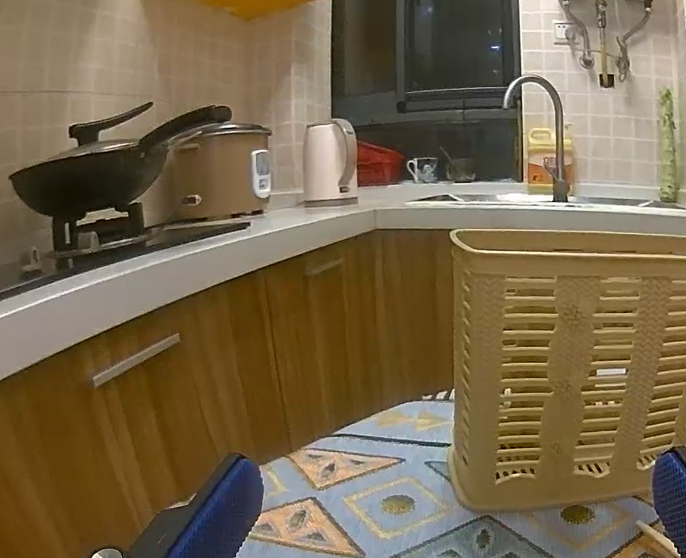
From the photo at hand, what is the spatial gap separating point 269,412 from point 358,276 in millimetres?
424

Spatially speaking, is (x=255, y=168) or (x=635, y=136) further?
(x=635, y=136)

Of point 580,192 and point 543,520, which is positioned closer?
point 543,520

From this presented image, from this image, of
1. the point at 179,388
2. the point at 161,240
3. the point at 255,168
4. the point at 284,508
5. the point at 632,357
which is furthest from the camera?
the point at 255,168

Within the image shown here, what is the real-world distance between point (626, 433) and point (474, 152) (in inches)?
60.17

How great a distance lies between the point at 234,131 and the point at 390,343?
66.1 centimetres

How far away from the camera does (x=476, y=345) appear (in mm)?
223

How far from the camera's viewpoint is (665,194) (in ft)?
4.219

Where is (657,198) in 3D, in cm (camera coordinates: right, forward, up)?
(99.5, 132.5, 28.5)

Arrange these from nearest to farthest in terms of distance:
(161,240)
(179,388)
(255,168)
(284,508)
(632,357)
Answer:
1. (632,357)
2. (284,508)
3. (179,388)
4. (161,240)
5. (255,168)

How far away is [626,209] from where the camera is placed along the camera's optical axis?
98.6cm

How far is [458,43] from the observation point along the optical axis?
1.579 meters

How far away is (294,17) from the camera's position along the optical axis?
1485 millimetres

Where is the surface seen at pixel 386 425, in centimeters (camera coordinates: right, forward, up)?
(3.0, 34.7, -10.7)

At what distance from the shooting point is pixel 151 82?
120.0 centimetres

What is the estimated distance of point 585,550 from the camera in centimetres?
19.7

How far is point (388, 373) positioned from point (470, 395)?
3.360ft

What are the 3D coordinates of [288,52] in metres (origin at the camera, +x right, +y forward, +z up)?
(-0.215, 1.517, 0.753)

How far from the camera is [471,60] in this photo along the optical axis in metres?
1.571

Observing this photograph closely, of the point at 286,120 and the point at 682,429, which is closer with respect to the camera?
the point at 682,429

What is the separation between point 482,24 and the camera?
1.525m

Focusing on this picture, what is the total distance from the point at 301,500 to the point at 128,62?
1.227m

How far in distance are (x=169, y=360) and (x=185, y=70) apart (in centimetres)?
106.2
